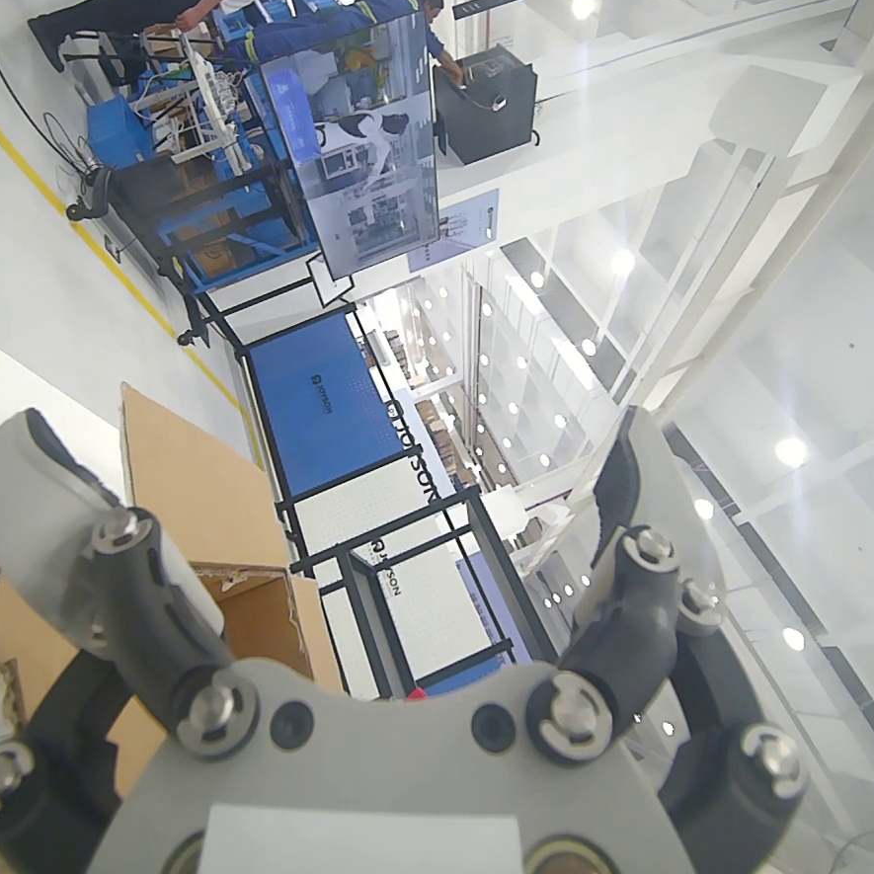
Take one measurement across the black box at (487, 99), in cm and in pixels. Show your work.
Real span ≈ 71.0 cm
Opposite edges: (472, 55), (505, 149)
Span in the image = sqrt((505 - 472)^2 + (149 - 55)^2) = 100 px
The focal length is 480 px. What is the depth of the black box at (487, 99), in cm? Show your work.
Depth = focal length * real span / span in the image = 480 * 71.0 / 100 = 340.8 cm
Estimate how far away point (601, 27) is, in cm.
701.4
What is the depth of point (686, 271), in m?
6.244
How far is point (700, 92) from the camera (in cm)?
394.7
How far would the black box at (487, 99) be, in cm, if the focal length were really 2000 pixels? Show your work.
Depth = focal length * real span / span in the image = 2000 * 71.0 / 100 = 1420.0 cm
